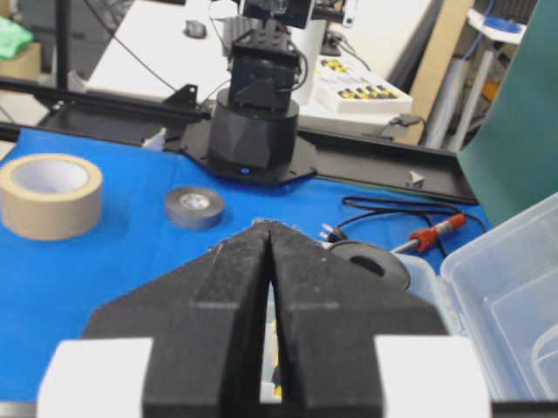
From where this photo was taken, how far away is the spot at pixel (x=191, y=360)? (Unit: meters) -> 0.078 m
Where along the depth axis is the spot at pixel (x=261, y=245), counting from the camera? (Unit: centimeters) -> 13.0 cm
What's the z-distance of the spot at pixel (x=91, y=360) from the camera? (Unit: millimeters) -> 78 mm
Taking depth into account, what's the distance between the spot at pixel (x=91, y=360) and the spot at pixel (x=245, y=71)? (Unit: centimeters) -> 65.4 cm
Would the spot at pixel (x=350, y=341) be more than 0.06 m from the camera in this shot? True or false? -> true
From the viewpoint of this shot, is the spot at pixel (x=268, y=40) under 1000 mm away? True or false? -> true
